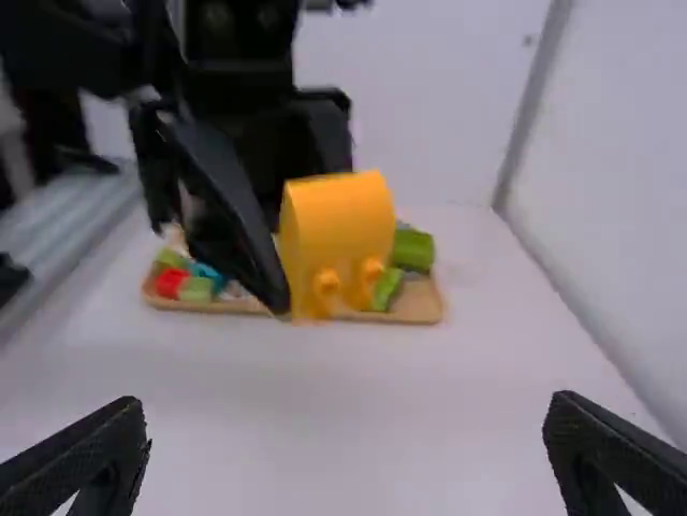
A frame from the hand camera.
Gripper-view vertical move to the yellow block: Up
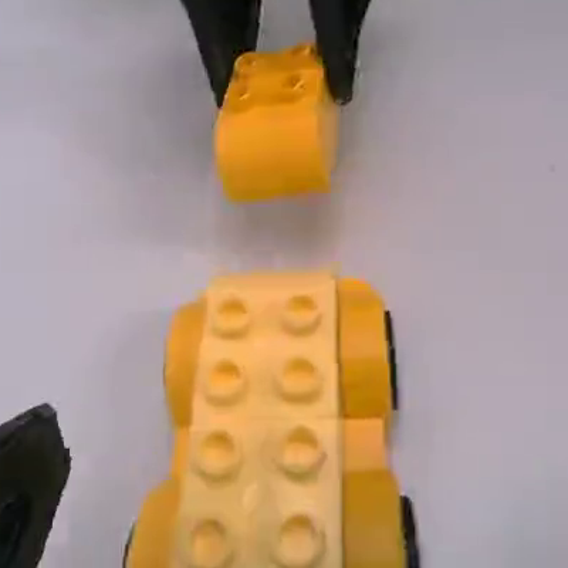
Gripper-view vertical move to the yellow block at pixel [277, 128]: Up
